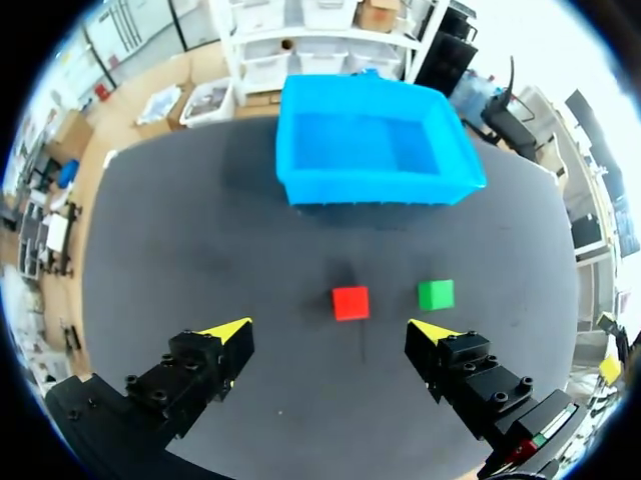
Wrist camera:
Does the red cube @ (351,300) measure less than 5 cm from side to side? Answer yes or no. yes
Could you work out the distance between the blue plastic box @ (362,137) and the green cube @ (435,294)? 22.3 cm
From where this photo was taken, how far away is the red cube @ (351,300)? 19.0 cm
